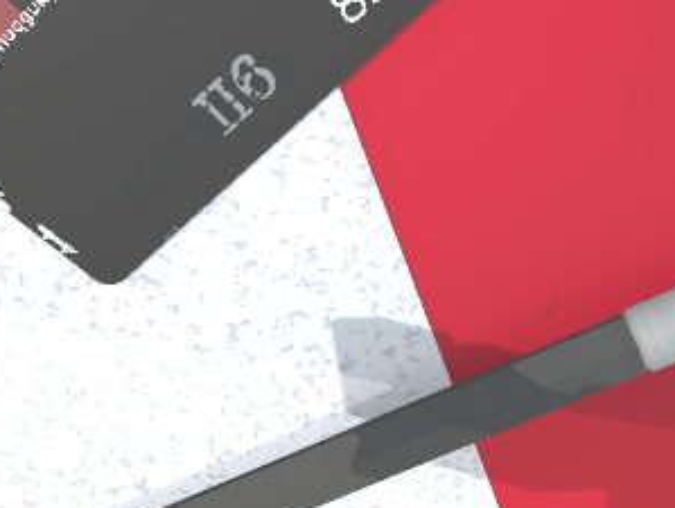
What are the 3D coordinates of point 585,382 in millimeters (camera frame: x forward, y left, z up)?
(150, -39, -20)

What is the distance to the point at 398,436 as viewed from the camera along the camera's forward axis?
0.510 feet

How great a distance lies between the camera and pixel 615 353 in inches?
5.84

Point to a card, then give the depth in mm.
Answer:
(127, 34), 130 mm

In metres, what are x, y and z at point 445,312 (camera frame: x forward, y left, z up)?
(0.155, -0.017, -0.009)

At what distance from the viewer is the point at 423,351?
0.519 ft

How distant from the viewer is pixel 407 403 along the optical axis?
163 mm

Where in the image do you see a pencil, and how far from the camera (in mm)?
[373,450], 156 mm

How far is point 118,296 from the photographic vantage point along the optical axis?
15.0cm

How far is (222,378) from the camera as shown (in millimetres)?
159

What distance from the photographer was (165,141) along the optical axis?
13.7 cm

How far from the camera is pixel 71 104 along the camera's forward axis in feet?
0.440
